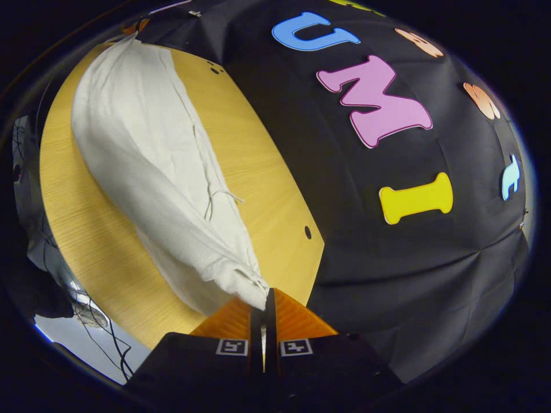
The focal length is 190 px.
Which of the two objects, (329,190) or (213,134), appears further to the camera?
(329,190)

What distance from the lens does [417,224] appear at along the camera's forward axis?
55.0cm

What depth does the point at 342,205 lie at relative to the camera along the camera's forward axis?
70.1 cm

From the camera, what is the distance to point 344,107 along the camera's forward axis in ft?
1.71

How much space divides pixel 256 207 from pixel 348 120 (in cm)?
46.3

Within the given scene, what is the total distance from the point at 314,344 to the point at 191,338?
2.17 inches

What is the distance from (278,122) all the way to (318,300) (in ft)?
2.89

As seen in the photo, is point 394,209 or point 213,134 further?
point 394,209

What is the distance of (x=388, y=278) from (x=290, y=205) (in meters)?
0.57

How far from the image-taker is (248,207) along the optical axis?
17.04 inches

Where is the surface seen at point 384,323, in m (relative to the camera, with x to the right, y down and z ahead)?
(0.463, 0.533, 0.501)

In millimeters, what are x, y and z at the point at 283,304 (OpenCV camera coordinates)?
(7, 75, 109)

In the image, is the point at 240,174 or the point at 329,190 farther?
the point at 329,190

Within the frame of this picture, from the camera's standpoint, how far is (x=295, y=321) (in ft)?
0.28

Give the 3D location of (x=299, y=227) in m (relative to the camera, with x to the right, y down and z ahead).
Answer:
(0.089, 0.085, 0.653)

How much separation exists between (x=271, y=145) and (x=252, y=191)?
32.7cm

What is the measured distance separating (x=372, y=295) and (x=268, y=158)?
2.496 ft

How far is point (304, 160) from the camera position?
27.48 inches

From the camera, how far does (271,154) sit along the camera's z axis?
67.3 cm

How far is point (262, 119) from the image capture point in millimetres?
696

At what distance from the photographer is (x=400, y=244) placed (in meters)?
0.62
